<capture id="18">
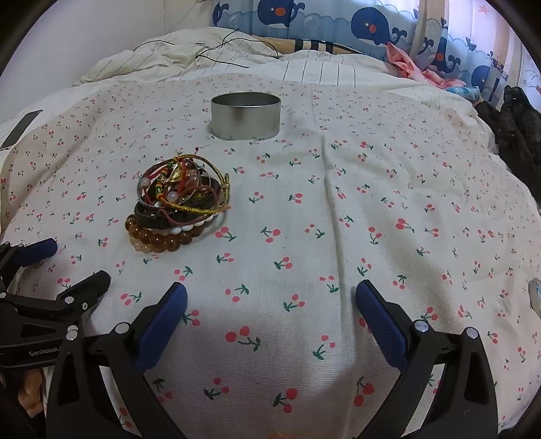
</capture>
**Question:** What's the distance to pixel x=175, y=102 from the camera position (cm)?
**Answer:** About 35.0 cm

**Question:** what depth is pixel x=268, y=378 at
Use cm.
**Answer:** About 8.5 cm

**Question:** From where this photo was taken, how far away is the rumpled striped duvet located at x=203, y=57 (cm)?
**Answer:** About 58.7 cm

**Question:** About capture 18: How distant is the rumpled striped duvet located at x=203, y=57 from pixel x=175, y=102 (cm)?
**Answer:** About 47.4 cm

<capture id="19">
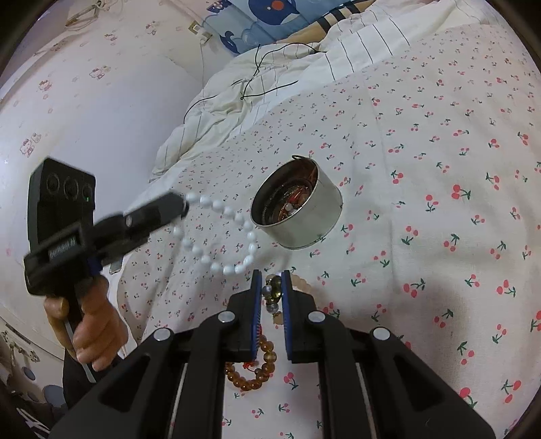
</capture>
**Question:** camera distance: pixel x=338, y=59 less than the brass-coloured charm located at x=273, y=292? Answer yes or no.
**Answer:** No

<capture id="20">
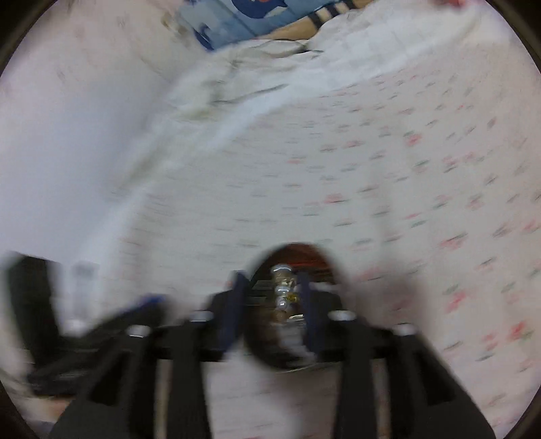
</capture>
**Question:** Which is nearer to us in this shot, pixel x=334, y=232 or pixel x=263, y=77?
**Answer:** Pixel x=334, y=232

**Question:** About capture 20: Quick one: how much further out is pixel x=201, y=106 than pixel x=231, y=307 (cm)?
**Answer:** About 48.0 cm

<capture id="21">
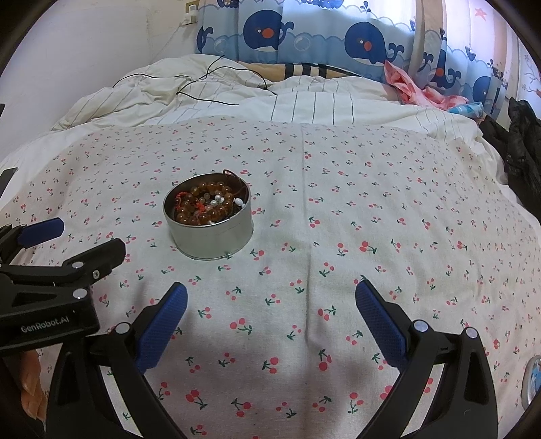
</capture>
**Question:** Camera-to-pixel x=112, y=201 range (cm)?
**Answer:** About 25.9 cm

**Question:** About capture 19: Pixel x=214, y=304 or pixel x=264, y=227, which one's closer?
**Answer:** Pixel x=264, y=227

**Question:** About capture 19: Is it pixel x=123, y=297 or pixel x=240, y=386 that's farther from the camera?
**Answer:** Pixel x=123, y=297

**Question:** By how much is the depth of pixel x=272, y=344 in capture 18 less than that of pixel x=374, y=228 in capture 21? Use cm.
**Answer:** 11.7 cm

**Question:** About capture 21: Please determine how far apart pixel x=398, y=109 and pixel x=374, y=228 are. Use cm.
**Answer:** About 52.6 cm

